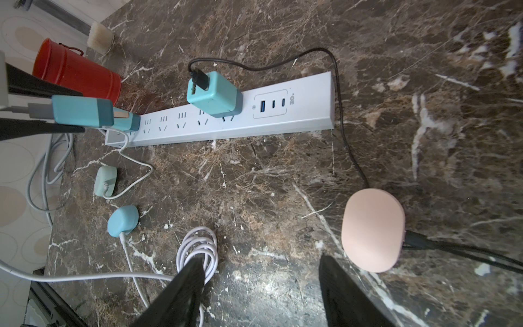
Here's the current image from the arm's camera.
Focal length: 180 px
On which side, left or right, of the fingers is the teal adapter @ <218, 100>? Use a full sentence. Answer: The teal adapter @ <218, 100> is positioned to the gripper's left.
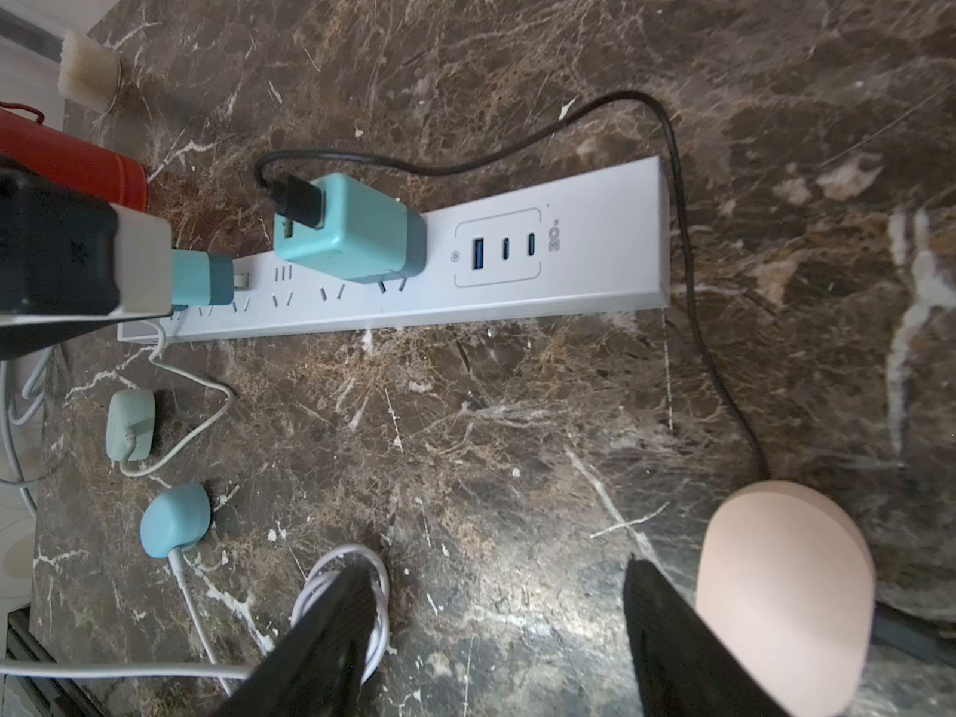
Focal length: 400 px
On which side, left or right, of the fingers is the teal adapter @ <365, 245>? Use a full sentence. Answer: The teal adapter @ <365, 245> is positioned to the gripper's left.
